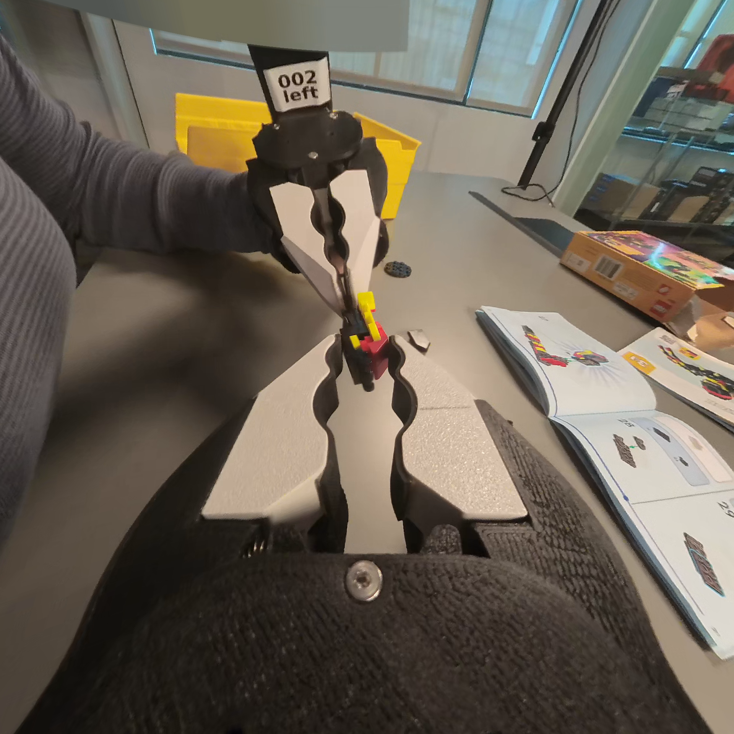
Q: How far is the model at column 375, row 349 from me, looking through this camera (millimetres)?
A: 133
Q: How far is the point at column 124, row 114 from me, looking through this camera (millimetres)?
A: 1966
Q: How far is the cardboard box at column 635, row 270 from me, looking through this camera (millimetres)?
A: 366
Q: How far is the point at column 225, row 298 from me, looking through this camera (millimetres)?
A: 284
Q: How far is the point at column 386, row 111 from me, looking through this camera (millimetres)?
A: 2449
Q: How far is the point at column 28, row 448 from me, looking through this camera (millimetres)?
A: 144
